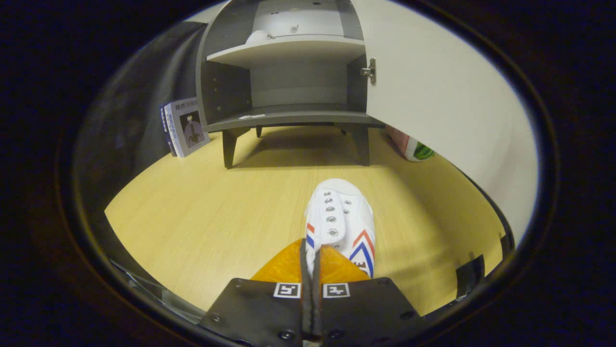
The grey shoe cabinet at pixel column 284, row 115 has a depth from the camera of 11 inches.
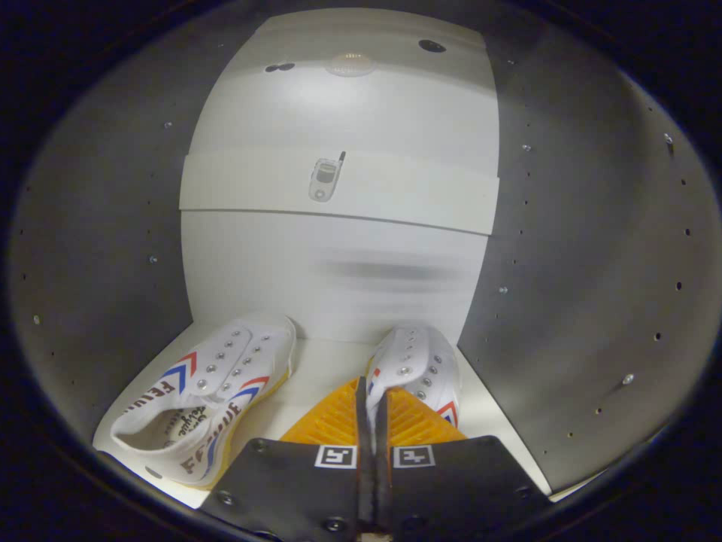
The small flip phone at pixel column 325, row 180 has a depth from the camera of 9 inches.
